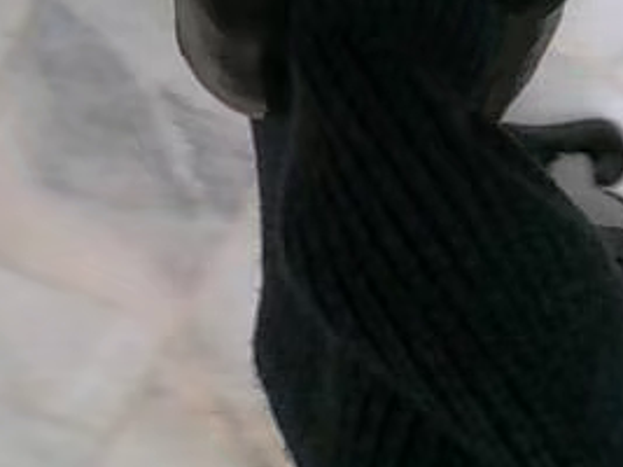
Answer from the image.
Between the dark garment seen at x=446, y=358 and point x=96, y=423, the more distant from the lens is point x=96, y=423.
Depth-wise, point x=92, y=145 exceeds point x=470, y=187 by 0.76 m.
From the camera's viewpoint, the farther of point x=127, y=85 and point x=486, y=321 is point x=127, y=85.
Point x=192, y=197 has a depth from the camera of 0.84 m.
